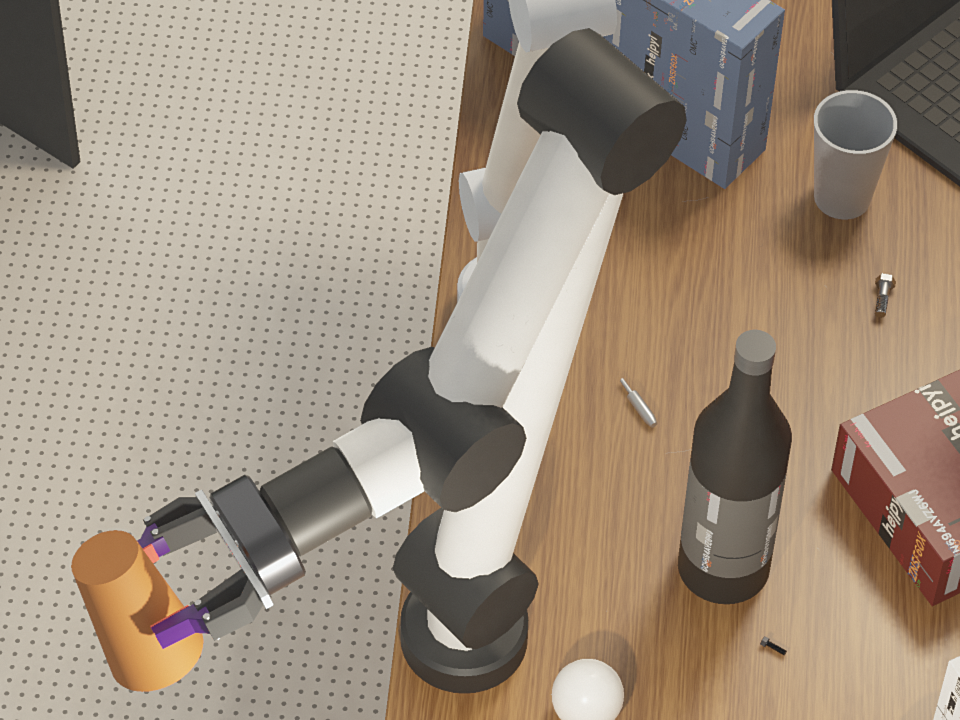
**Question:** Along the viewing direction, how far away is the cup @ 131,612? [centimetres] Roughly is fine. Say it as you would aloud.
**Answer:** Two hundred six centimetres

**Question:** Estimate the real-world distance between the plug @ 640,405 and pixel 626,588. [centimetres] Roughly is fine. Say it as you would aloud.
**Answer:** Eighteen centimetres

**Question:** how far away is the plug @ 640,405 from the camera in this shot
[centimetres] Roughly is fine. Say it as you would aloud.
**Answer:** Two hundred sixty-four centimetres

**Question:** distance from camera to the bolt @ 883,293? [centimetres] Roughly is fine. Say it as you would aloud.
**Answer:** Two hundred seventy-one centimetres

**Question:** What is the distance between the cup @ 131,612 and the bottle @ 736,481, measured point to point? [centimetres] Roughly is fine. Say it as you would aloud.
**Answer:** Fifty-four centimetres

